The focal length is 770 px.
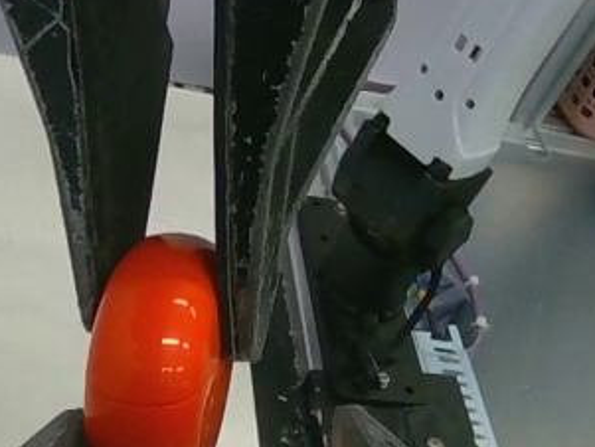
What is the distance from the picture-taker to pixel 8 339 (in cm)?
45.5

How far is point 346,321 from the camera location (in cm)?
54.8

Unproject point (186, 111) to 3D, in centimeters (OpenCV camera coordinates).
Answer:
(-9.9, -9.7, 69.2)

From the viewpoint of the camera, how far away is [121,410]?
117 millimetres

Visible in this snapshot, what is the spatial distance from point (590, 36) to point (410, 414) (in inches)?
18.69

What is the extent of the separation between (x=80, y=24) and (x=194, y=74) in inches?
27.23

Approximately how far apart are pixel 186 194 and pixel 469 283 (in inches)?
9.21

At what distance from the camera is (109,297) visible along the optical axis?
0.12 metres

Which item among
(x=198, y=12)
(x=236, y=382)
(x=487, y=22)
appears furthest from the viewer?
(x=198, y=12)

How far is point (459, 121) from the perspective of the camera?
451 millimetres

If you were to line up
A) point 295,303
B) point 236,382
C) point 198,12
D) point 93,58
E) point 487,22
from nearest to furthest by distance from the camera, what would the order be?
point 93,58, point 487,22, point 236,382, point 295,303, point 198,12

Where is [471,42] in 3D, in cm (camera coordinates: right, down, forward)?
(9.1, -9.5, 43.7)

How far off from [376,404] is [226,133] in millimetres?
418

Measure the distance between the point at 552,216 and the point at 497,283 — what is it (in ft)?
0.46

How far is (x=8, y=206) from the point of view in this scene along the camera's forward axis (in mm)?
536

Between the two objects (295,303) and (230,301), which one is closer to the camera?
(230,301)

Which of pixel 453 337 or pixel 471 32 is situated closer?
pixel 471 32

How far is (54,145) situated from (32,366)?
0.36 m

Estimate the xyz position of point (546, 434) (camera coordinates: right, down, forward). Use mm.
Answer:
(176, 150, 550)

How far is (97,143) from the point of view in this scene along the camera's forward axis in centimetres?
12.1

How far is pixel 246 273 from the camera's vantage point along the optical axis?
12.6 cm

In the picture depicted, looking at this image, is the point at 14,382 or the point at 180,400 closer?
the point at 180,400

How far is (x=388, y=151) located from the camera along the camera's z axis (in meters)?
0.48
